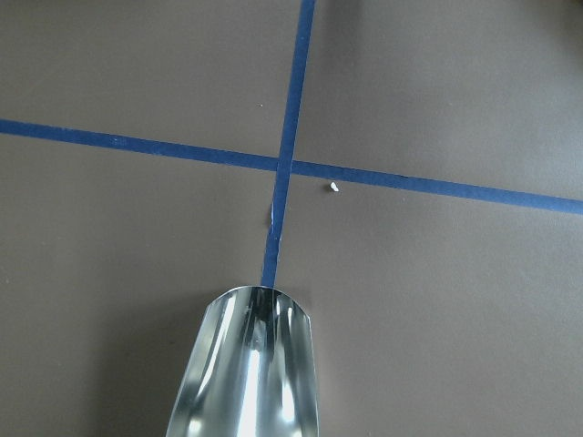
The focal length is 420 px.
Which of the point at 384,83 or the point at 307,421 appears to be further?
the point at 384,83

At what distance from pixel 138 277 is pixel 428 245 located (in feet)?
0.703

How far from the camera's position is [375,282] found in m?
0.311

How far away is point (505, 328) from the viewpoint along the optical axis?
313mm

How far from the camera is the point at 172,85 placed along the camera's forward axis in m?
0.309

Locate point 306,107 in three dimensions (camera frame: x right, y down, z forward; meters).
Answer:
(0.010, -0.081, 0.311)

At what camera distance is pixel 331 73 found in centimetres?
31.2

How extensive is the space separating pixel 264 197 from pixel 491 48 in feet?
0.669

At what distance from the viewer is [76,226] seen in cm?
30.5

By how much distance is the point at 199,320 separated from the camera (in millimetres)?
306

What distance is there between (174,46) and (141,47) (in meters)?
0.024

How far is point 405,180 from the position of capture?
0.313 m

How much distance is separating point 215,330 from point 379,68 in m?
0.223

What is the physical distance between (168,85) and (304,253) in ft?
0.522

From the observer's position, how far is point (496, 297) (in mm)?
313

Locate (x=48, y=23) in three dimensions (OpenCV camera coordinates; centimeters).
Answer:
(-17.8, -14.2, 30.7)

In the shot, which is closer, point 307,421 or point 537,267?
point 307,421

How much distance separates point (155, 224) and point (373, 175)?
6.47 inches

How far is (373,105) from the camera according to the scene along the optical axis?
0.313 m

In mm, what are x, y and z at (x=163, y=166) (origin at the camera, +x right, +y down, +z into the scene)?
(-94, -37, 307)
